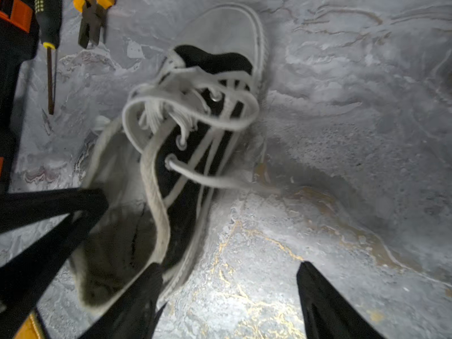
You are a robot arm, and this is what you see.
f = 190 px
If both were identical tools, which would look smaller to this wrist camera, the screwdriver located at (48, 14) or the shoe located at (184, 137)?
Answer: the screwdriver
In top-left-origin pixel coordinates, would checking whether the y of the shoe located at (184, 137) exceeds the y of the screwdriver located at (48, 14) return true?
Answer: yes
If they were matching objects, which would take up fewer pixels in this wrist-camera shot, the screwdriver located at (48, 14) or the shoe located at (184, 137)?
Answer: the screwdriver
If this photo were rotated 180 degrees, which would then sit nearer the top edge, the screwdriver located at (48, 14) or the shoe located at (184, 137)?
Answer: the shoe
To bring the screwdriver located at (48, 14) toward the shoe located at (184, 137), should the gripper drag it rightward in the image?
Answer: yes
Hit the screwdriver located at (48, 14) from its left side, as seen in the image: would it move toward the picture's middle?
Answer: yes
